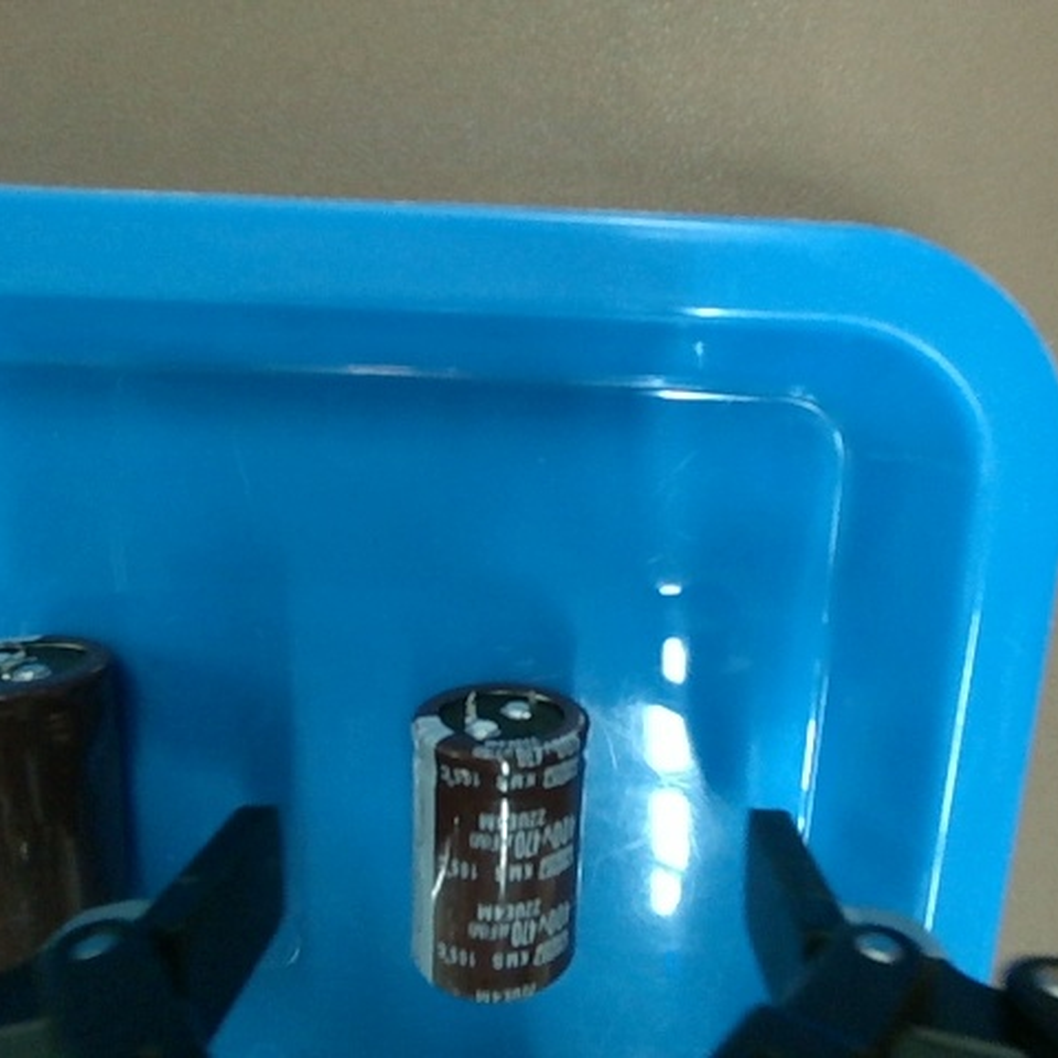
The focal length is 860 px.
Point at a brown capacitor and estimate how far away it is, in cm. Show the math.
Position in the image: (501, 838)
Endpoints: (501, 684), (501, 1001)
Size in the image = 1001 − 684 = 317 px
Actual size ≈ 5.3 cm
Depth = focal length × actual size ÷ size in the image = 860 × 5.3 ÷ 317 = 14.4 cm
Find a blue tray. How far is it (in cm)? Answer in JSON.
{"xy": [519, 243], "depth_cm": 11.7}
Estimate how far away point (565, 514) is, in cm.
15.4
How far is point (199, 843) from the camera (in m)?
0.168
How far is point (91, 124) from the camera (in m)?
0.143
